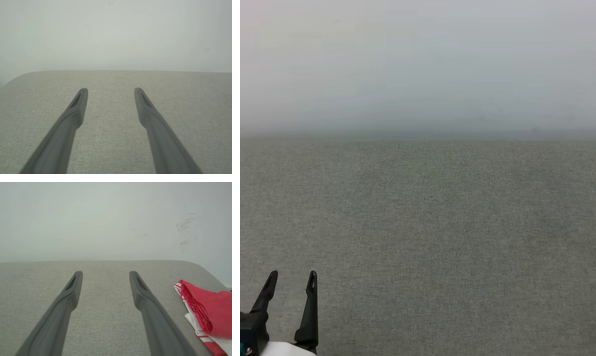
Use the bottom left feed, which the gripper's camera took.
Is the spot at pixel (115, 322) at less than 40 centimeters from the camera? -> Yes.
closer to camera: the spot at pixel (25, 279) or the garment located at (218, 312)? -> The garment located at (218, 312).
Estimate the camera's range to the spot at pixel (128, 291). Give it in centimeters. -> 33.6 centimeters.
Compute the depth of the spot at pixel (60, 285) in camera coordinates. Give it in centimeters. -> 35.2 centimeters.
Estimate the distance between the camera and the spot at pixel (153, 328). Give it in centimeters. -> 6.4 centimeters.
Which is closest to the camera between the spot at pixel (189, 278) and the spot at pixel (152, 307)? -> The spot at pixel (152, 307).
What is the distance between the spot at pixel (153, 328) and the garment located at (218, 312), measured point to point? Give it in centimeters. -> 24.9 centimeters.
